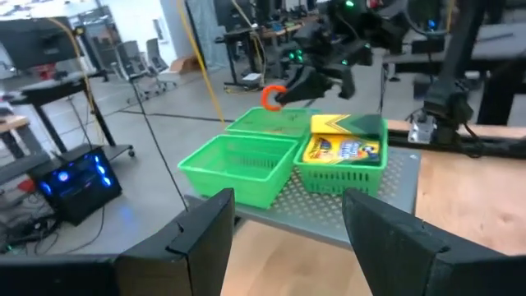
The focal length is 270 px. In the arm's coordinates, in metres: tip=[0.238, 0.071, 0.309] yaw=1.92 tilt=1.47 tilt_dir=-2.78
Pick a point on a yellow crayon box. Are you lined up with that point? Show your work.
Yellow crayon box: pixel (341, 148)
Going straight down, the gripper lands: below the picture
Error right in the picture: about 0.084 m
Error up in the picture: about 0.249 m
Picture right, in the arm's axes = (cos(yaw), sin(yaw)) = (cos(1.92), sin(1.92)) = (-0.342, 0.940)
Picture up, in the arm's axes = (-sin(yaw), cos(yaw)) = (-0.940, -0.342)
Move = error right * picture right + error up * picture up = 0.084 * (-0.342, 0.940) + 0.249 * (-0.940, -0.342) = (-0.263, -0.006) m
New position = tip + move = (0.238, 0.071) + (-0.263, -0.006) = (-0.025, 0.065) m
Distance to move = sqrt((-0.263)^2 + (-0.006)^2) = 0.263 m
Lined up (within 0.02 m)? 0.263 >= 0.02, so no
